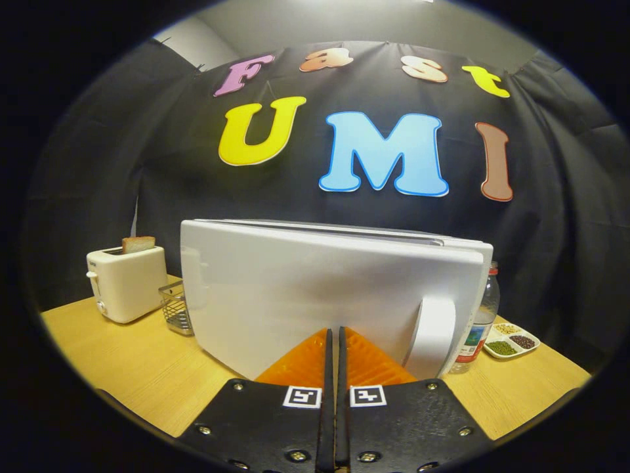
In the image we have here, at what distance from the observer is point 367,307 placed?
5.06 inches

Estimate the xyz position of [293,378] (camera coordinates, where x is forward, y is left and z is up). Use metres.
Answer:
(0.078, 0.012, -0.074)

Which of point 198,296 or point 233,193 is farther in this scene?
point 233,193

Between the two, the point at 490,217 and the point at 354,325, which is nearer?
the point at 354,325

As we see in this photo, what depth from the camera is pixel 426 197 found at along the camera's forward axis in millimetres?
492

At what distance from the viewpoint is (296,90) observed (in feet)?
1.935

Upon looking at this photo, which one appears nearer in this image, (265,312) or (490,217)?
(265,312)

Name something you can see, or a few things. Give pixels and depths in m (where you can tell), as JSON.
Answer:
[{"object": "curved white handle", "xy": [434, 338]}, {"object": "white toaster", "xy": [126, 282]}, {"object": "wooden table", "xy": [129, 368]}, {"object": "little dish", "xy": [511, 341]}, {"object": "small wire basket", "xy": [177, 309]}, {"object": "big white microwave", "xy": [333, 295], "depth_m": 0.138}]

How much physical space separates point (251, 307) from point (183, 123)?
96.2 cm

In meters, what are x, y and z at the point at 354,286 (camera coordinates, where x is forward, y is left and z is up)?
(0.131, -0.024, -0.036)

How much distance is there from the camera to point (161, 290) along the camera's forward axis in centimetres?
31.2

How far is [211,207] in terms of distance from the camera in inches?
25.14

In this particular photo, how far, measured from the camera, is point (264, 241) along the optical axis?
0.163 m

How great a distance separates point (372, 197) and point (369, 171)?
0.081 metres

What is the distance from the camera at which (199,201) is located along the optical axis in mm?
647

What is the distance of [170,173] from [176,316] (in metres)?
0.639

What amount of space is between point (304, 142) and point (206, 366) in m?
0.642

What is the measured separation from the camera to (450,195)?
47.8 centimetres
